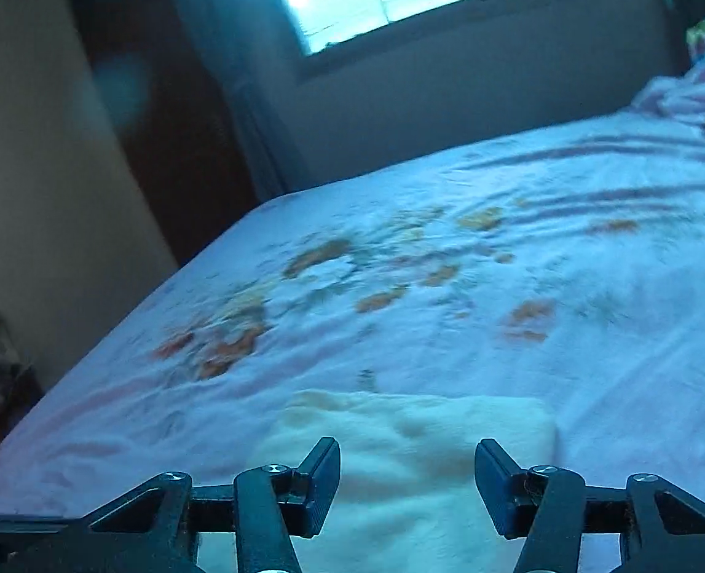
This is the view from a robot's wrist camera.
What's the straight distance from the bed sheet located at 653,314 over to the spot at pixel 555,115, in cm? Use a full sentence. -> distance from the bed sheet located at 653,314 to the spot at pixel 555,115 is roughly 159.3 centimetres
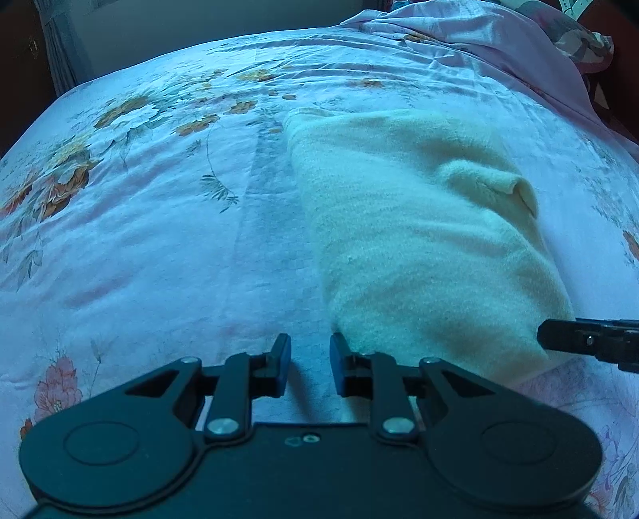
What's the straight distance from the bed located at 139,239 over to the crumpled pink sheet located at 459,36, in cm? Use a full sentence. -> distance from the bed located at 139,239 to the crumpled pink sheet located at 459,36 is roughly 81.5 centimetres
